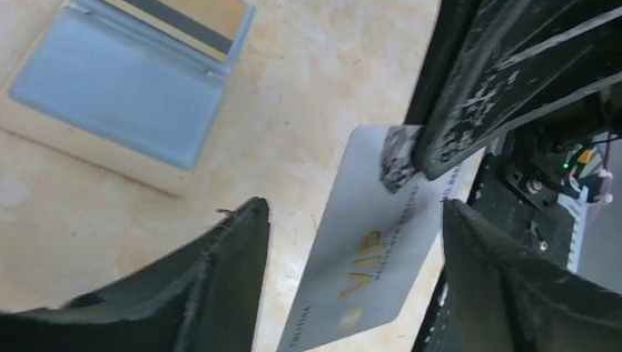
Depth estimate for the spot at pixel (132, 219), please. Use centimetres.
About 26.5 cm

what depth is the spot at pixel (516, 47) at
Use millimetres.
About 119 mm

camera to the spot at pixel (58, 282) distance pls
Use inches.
About 9.5 in

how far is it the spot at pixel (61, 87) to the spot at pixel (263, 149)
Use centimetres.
About 11.7 cm

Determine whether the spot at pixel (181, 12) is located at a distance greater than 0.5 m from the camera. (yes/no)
No

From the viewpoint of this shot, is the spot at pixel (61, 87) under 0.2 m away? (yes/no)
No

